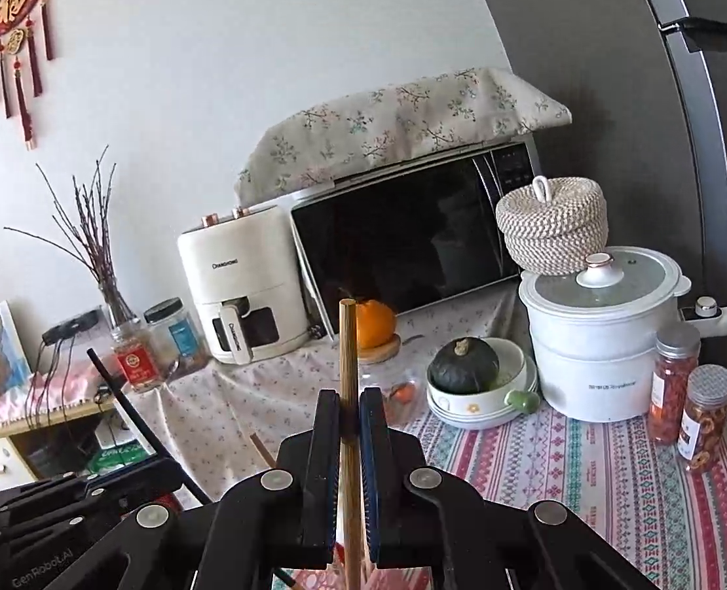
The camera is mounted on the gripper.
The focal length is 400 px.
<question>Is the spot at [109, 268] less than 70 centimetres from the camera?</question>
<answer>No</answer>
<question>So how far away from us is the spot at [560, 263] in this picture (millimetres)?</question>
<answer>497 millimetres</answer>
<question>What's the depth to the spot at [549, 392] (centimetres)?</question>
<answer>50.5 centimetres</answer>
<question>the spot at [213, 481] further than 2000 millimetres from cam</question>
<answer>No</answer>
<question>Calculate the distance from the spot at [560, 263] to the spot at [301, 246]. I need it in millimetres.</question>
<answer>410 millimetres</answer>
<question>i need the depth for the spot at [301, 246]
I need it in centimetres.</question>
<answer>67.1 centimetres</answer>
